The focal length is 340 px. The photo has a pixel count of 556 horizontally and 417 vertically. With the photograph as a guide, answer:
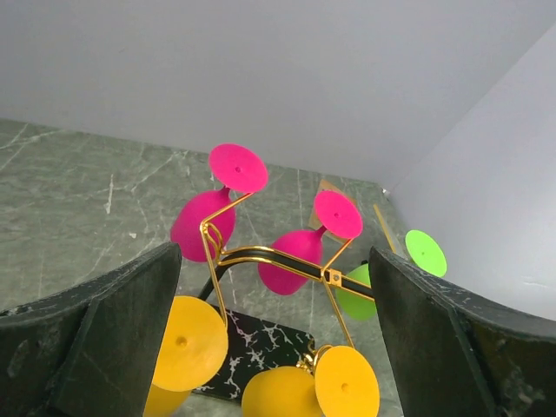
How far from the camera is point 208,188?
0.797m

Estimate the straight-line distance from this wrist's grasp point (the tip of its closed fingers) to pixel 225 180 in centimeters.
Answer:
25.0

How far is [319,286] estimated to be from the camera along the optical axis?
0.753 meters

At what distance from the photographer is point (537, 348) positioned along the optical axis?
0.058 metres

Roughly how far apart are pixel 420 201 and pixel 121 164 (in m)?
0.855

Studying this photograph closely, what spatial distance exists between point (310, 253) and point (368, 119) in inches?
22.22

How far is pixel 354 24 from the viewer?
690mm

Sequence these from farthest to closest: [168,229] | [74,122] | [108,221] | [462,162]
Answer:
[462,162] > [74,122] > [168,229] > [108,221]

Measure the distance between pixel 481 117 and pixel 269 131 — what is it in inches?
22.75

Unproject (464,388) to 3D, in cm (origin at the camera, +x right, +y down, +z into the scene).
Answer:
(4.4, 4.2, 8.0)

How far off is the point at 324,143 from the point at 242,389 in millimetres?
658

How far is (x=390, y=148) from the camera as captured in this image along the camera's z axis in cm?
102.3

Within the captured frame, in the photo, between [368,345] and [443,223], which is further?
[443,223]

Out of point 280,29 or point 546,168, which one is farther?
point 546,168

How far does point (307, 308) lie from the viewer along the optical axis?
0.700 m

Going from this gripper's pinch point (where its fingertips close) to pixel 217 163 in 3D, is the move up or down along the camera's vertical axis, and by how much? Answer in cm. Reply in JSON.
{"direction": "up", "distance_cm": 7.3}

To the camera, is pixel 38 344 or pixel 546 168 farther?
pixel 546 168

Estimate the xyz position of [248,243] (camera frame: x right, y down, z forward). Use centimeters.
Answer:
(-6.1, 7.2, 74.4)

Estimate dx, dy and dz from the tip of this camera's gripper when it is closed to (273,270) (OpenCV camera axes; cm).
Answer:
(-0.7, 7.0, 35.7)

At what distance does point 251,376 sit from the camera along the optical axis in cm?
54.3

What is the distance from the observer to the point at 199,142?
848 millimetres

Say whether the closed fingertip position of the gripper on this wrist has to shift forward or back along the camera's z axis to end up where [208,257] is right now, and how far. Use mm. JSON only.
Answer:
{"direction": "forward", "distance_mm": 183}

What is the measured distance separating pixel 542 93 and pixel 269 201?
2.282 ft

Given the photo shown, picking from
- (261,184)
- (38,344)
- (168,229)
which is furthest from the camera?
(168,229)

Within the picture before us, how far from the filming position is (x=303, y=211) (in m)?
0.895

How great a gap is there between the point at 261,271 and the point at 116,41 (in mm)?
494

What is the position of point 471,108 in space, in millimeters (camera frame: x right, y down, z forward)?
(545, -288, 945)
